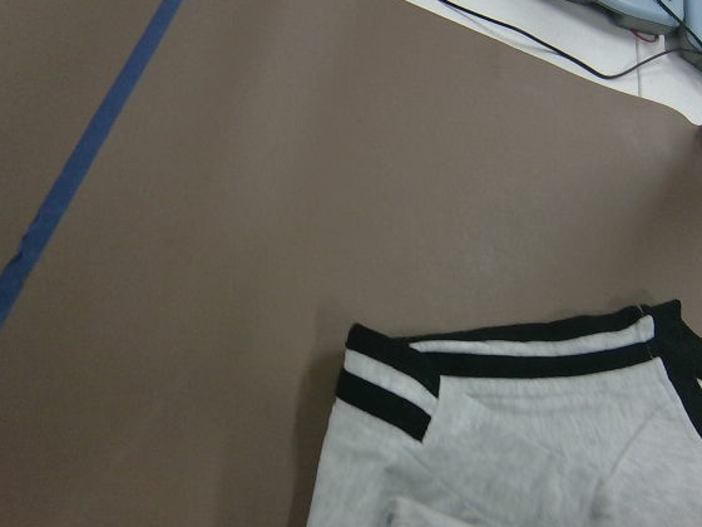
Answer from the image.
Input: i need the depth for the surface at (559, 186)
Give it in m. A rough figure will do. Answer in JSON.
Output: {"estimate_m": 0.36}
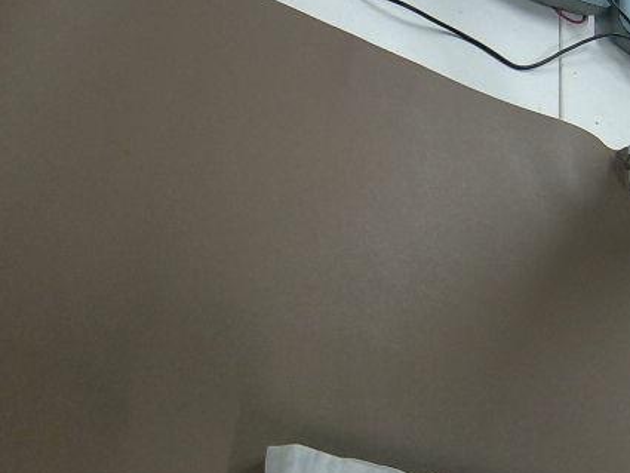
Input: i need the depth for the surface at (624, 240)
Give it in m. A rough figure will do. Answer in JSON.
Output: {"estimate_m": 0.36}
